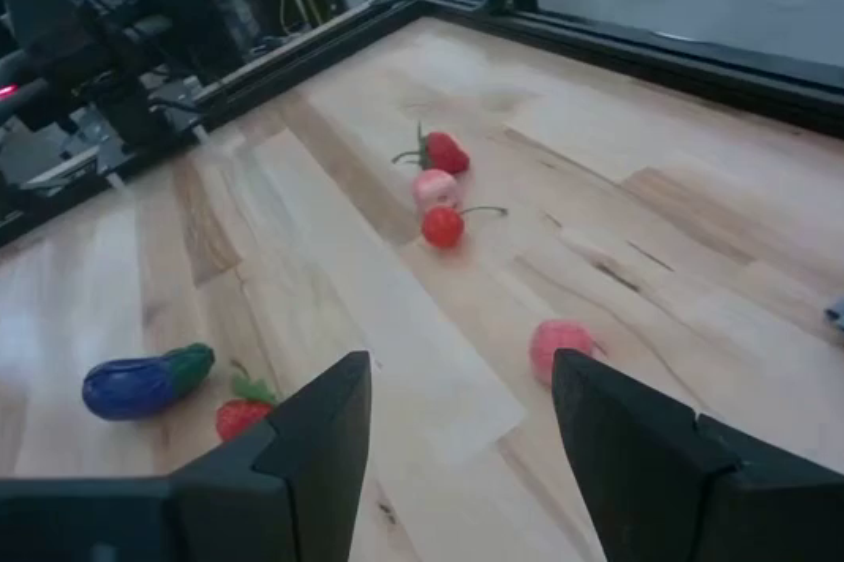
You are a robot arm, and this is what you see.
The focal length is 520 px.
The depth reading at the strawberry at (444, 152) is thirty-five centimetres.
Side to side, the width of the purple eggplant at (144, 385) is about three centimetres.
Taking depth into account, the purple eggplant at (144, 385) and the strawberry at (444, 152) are twenty-four centimetres apart.
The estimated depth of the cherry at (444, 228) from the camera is thirty centimetres.
